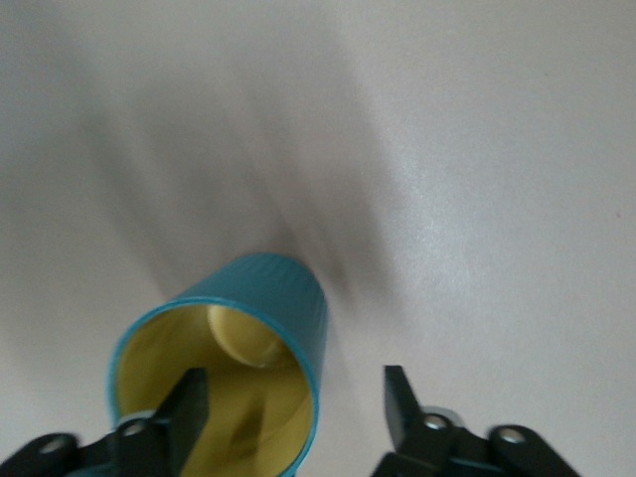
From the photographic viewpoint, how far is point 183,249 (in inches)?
8.90

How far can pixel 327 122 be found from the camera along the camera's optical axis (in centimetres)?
20.7

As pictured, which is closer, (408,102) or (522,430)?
(522,430)

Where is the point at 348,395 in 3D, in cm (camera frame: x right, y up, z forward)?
(1.7, -9.4, 23.2)

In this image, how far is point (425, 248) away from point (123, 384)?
0.16 meters

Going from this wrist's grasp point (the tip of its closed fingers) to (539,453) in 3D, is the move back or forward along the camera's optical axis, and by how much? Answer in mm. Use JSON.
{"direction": "back", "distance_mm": 69}

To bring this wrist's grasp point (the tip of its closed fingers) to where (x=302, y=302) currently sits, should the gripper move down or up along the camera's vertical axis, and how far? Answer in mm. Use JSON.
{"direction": "up", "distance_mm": 32}

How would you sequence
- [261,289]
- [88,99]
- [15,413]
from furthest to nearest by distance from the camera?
[15,413], [88,99], [261,289]

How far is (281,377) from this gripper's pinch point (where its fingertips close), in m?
0.05

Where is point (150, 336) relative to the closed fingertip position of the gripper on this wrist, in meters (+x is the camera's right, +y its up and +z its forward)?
(-0.064, 0.017, 0.004)

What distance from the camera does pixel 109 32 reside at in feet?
0.69

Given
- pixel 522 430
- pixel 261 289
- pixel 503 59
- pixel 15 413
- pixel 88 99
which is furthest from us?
pixel 15 413

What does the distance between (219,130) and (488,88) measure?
0.476ft

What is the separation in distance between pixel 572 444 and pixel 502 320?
0.291 ft

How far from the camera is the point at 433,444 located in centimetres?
10.0

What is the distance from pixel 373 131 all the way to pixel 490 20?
0.08 metres

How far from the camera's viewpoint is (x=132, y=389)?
155 millimetres

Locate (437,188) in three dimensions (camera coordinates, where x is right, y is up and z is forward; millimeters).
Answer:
(63, 28, 208)

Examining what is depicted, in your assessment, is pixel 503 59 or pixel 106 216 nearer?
pixel 503 59

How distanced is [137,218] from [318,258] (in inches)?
4.29

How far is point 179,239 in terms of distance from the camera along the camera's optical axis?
225 mm

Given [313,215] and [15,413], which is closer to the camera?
[313,215]

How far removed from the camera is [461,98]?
20.0 centimetres

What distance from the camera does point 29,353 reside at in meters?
0.25

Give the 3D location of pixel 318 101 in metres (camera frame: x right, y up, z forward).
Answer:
(-0.001, 0.074, 0.206)

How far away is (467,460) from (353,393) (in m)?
0.14

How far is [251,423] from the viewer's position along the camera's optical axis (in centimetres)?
18.0
